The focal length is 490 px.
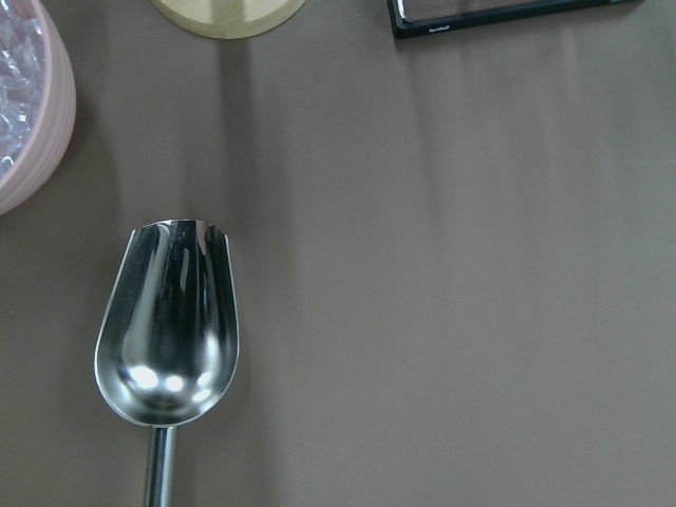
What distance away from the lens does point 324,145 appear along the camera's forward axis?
38.6 centimetres

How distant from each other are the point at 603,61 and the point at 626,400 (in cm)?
27.2

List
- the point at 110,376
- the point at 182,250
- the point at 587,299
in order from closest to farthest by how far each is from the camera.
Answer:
1. the point at 110,376
2. the point at 182,250
3. the point at 587,299

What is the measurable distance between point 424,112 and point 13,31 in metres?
0.301

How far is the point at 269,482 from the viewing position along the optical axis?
372 mm

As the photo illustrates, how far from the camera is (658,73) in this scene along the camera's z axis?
396 mm

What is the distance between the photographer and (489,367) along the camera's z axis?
0.381 m

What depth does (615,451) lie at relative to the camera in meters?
0.380

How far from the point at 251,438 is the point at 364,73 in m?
0.299

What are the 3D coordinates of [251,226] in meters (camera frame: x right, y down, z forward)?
(-0.068, -0.020, 0.382)

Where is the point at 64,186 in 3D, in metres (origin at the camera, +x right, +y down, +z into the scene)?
(-0.213, -0.051, 0.379)

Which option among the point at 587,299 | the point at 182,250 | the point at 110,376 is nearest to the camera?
the point at 110,376

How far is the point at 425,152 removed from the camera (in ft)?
1.273

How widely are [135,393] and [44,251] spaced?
0.138 meters

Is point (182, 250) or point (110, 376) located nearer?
point (110, 376)

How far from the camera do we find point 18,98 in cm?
32.9

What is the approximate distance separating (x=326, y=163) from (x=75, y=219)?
20.0 centimetres

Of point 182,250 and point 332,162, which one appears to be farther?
point 332,162

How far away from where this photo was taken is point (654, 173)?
1.285 feet

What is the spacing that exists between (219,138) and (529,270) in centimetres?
26.6

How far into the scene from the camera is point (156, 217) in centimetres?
38.0

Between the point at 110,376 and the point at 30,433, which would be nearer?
the point at 110,376

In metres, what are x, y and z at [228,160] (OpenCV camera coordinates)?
(-0.087, -0.072, 0.384)
